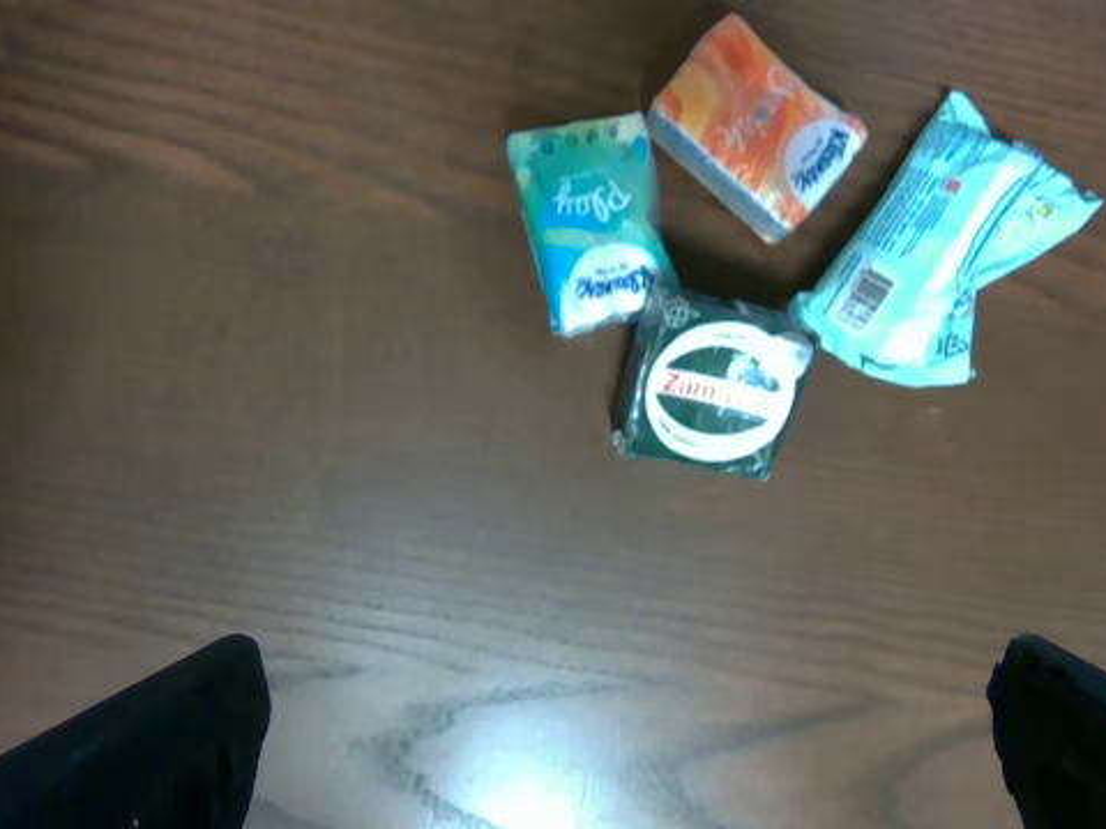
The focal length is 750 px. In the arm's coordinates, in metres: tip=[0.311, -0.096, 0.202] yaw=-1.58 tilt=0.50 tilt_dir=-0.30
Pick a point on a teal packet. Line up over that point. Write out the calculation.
Teal packet: pixel (980, 206)
Where the gripper would land: (544, 508)
Offset right in the image ≈ 0.166 m
Offset up in the image ≈ 0.121 m
Image right, in the arm's axes = (cos(yaw), sin(yaw)) = (cos(-1.58), sin(-1.58)) = (-0.009, -1.000)
Image up, in the arm's axes = (-sin(yaw), cos(yaw)) = (1.000, -0.009)
Move = offset right · image right + offset up · image up = 0.166 · (-0.009, -1.000) + 0.121 · (1.000, -0.009) = (0.120, -0.167) m
Goal = tip + move = (0.311, -0.096) + (0.120, -0.167) = (0.431, -0.263) m
Distance to move = √(0.120² + (-0.167)²) = 0.206 m
Lined up before moving (within 0.02 m)? 0.206 ≥ 0.02, so no
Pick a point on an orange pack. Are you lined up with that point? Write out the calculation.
Orange pack: pixel (745, 125)
Where the gripper would land: (544, 508)
Offset right in the image ≈ 0.074 m
Offset up in the image ≈ 0.148 m
Image right, in the arm's axes = (cos(yaw), sin(yaw)) = (cos(-1.58), sin(-1.58)) = (-0.009, -1.000)
Image up, in the arm's axes = (-sin(yaw), cos(yaw)) = (1.000, -0.009)
Move = offset right · image right + offset up · image up = 0.074 · (-0.009, -1.000) + 0.148 · (1.000, -0.009) = (0.147, -0.075) m
Goal = tip + move = (0.311, -0.096) + (0.147, -0.075) = (0.458, -0.171) m
Distance to move = √(0.147² + (-0.075)²) = 0.165 m
Lined up (within 0.02 m)? 0.165 ≥ 0.02, so no
